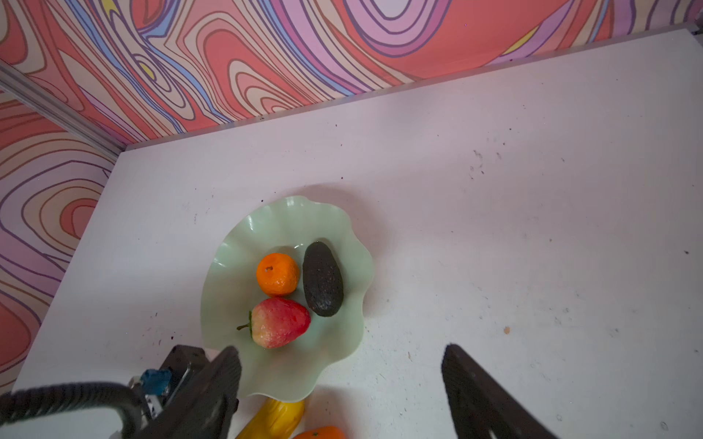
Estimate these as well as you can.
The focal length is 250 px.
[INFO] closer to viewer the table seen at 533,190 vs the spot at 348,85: The table seen at 533,190
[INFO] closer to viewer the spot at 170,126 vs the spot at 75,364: The spot at 75,364
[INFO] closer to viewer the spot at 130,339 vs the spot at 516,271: The spot at 516,271
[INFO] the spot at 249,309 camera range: 14.0in
